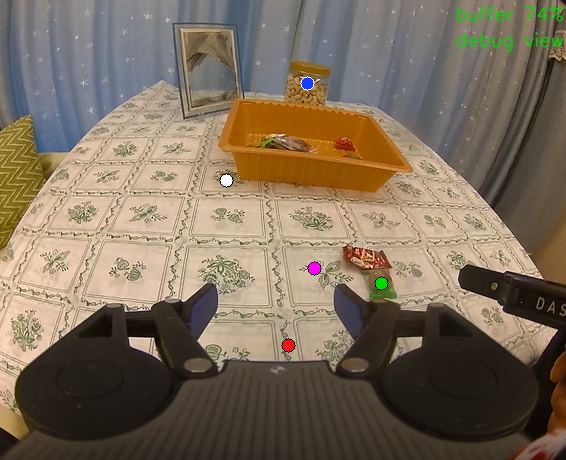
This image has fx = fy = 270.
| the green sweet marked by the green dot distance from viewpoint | 247 millimetres |
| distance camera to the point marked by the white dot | 369 millimetres |
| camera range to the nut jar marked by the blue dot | 522 millimetres |
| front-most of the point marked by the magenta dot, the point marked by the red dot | The point marked by the red dot |
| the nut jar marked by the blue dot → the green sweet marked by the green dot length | 464 millimetres |
